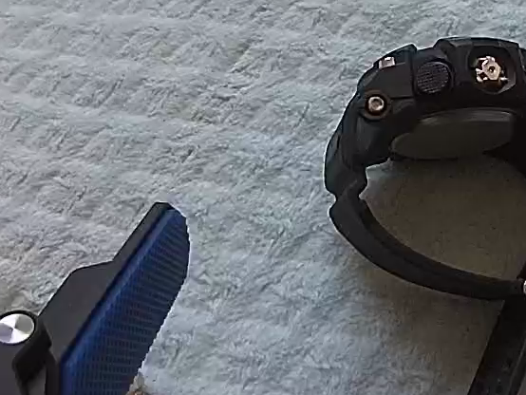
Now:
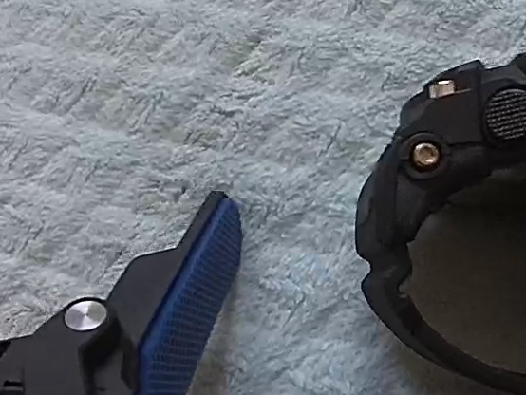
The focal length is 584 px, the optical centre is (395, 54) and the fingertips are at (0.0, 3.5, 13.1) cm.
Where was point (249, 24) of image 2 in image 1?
[239, 34]
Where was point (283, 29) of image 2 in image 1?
[265, 37]
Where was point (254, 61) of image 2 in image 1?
[244, 61]
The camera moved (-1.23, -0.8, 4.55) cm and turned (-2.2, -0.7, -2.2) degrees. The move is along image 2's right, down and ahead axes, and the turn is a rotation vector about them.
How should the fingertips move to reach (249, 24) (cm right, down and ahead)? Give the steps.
Same point in image 1: (239, 34)
Lens distortion: small
With the camera's turn undone = (239, 34) rotated by (2.2, 0.7, 2.2) degrees = (248, 6)
Shift in y = 6 - 24 = -18 px
Pixels from centre = 6 - 54 = -48 px
Depth = (focal length · move down - pixels from centre · move ahead) / shift = (584 · (-0.8) - (-48) · 4.55) / (-18) = (-467.2 - (-218.4)) / (-18) = -248.8 / (-18) = 13.8 cm
Right of the camera = (x - centre x) · depth / focal length = (249 - 395) · 13.8 / 584 = -3.5 cm
Down from the camera = (y - centre y) · depth / focal length = (24 - 54) · 13.8 / 584 = -0.7 cm
From the fingertips = (right, down, depth) - fingertips = (-3.5, -0.7, 13.8) - (0.0, 3.5, 13.1) = (-3.5, -4.2, 0.7) cm
Between the fingers? no
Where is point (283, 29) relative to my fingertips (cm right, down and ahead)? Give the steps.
Same point in image 1: (265, 37)
Lens distortion: small
With the camera's turn undone = (265, 37) rotated by (2.2, 0.7, 2.2) degrees = (273, 10)
Shift in y = 10 - 29 = -19 px
Pixels from centre = 10 - 54 = -44 px
Depth = (focal length · move down - pixels from centre · move ahead) / shift = (584 · (-0.8) - (-44) · 4.55) / (-19) = (-467.2 - (-200.2)) / (-19) = -267 / (-19) = 14.1 cm
Right of the camera = (x - centre x) · depth / focal length = (283 - 395) · 14.1 / 584 = -2.7 cm
Down from the camera = (y - centre y) · depth / focal length = (29 - 54) · 14.1 / 584 = -0.6 cm
From the fingertips = (right, down, depth) - fingertips = (-2.7, -0.6, 14.1) - (0.0, 3.5, 13.1) = (-2.7, -4.1, 1.0) cm
Between the fingers? no
